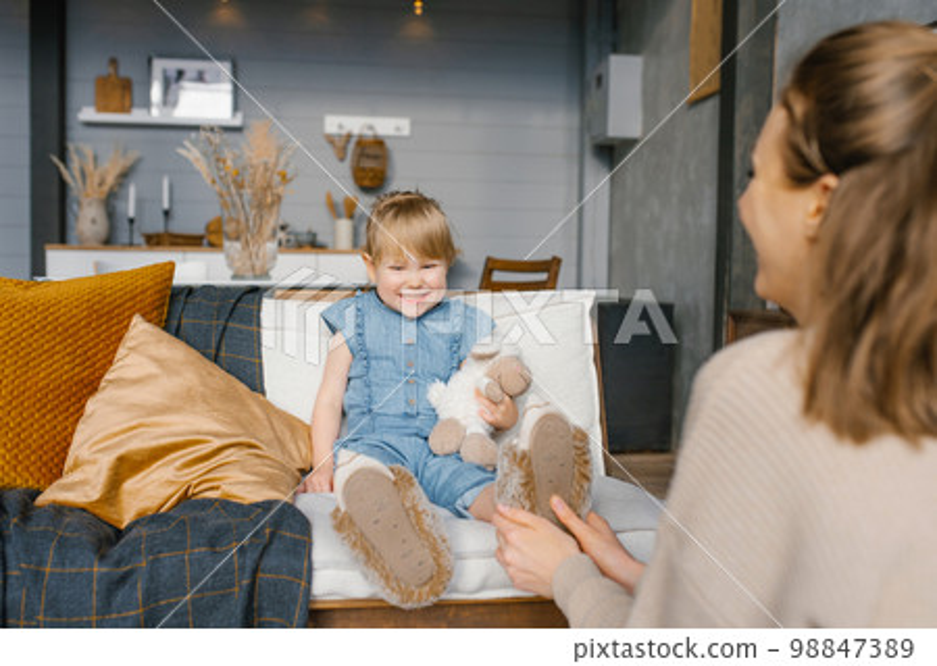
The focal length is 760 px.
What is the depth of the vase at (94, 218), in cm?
388.9
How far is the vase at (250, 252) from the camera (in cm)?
268.4
